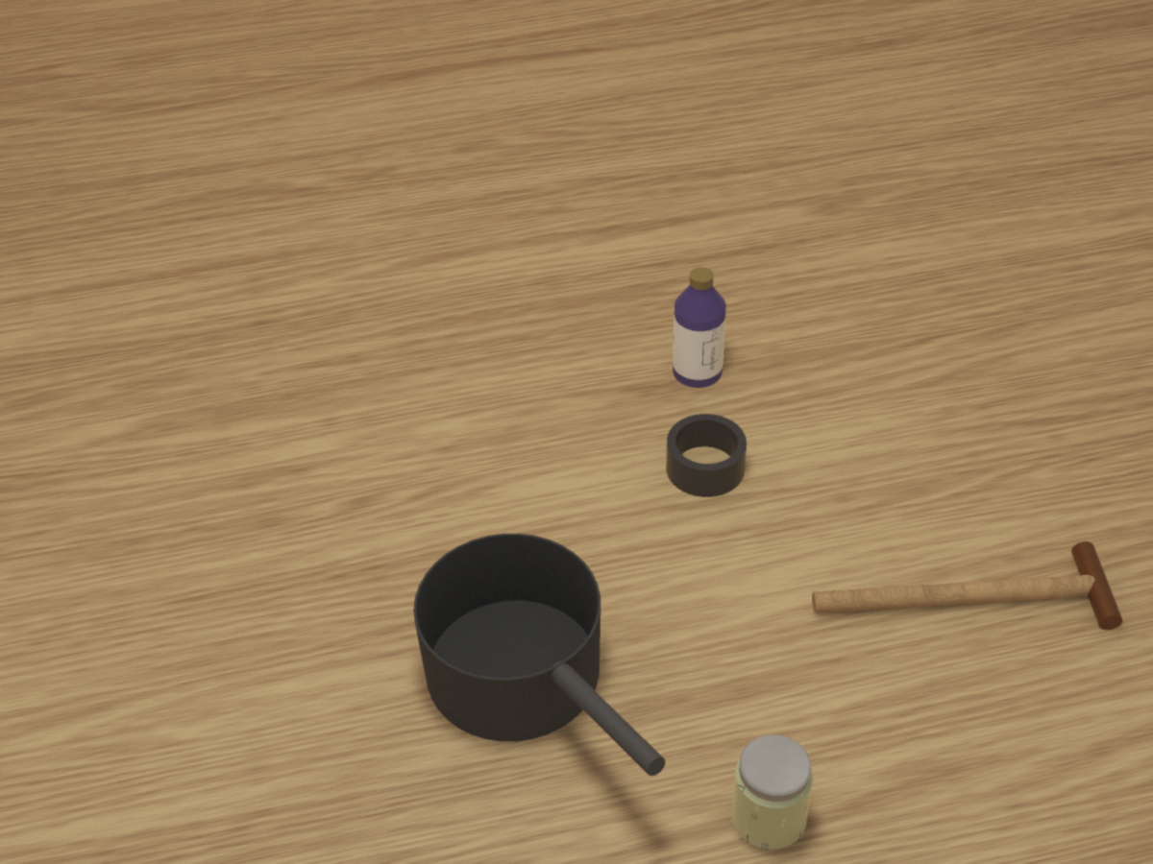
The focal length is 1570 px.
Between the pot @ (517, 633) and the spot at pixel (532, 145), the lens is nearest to the pot @ (517, 633).
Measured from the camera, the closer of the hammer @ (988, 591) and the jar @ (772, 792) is the jar.
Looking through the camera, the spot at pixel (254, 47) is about 269 centimetres away.
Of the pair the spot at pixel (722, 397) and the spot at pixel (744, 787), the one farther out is the spot at pixel (722, 397).
